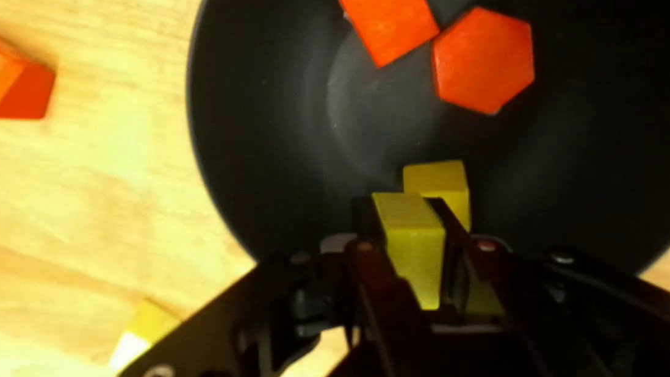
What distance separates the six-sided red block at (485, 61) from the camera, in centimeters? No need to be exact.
17 cm.
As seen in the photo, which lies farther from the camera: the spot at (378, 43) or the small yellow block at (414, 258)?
The spot at (378, 43).
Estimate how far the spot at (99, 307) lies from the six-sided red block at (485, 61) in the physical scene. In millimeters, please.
270 mm.
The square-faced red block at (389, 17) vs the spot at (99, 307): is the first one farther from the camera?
No.
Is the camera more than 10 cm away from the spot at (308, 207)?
Yes.
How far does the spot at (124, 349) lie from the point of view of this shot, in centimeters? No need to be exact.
26 cm.
